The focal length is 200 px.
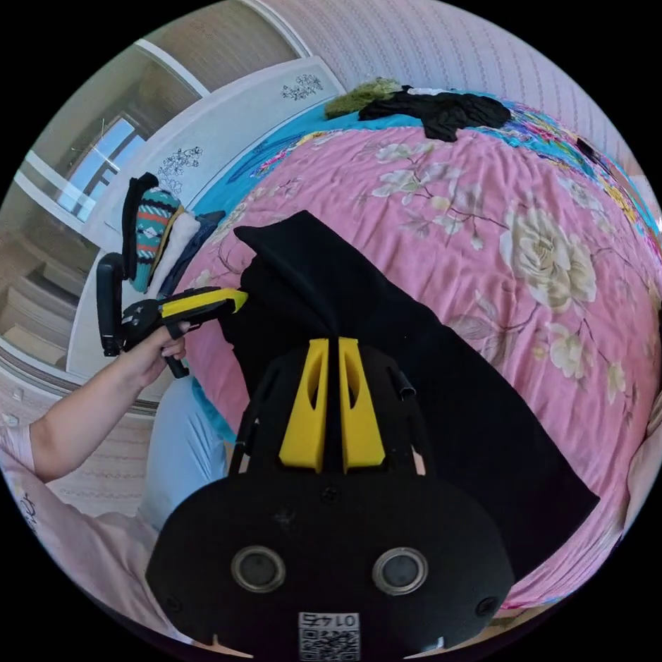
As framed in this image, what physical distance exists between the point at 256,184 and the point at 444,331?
762mm

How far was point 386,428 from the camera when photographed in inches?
2.57

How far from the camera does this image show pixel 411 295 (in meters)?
0.22

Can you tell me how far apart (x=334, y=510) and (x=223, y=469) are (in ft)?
1.56

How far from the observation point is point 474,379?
15.6cm

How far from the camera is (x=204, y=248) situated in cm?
50.6

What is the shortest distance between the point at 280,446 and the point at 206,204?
111.6 centimetres

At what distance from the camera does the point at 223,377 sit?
30.9 centimetres

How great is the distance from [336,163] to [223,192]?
64.7cm

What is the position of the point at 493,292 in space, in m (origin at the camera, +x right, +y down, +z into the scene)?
(0.187, -0.046, 0.182)

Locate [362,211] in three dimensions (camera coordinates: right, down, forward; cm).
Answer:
(5.3, -20.1, 29.8)

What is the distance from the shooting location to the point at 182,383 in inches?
15.62

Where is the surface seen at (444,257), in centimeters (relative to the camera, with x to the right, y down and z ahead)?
(14.6, -9.6, 22.2)

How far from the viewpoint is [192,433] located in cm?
32.9

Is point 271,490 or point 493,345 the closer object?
point 271,490

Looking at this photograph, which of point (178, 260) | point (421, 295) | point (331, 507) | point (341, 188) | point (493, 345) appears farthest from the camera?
point (178, 260)

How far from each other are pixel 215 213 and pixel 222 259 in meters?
0.39

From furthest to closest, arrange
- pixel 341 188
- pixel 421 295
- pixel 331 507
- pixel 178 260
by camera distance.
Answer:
1. pixel 178 260
2. pixel 341 188
3. pixel 421 295
4. pixel 331 507

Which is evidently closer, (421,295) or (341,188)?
(421,295)

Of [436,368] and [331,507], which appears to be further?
[436,368]

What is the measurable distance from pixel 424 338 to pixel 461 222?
19.9 cm

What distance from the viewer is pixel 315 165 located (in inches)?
16.85

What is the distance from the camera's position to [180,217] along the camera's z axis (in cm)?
48.3
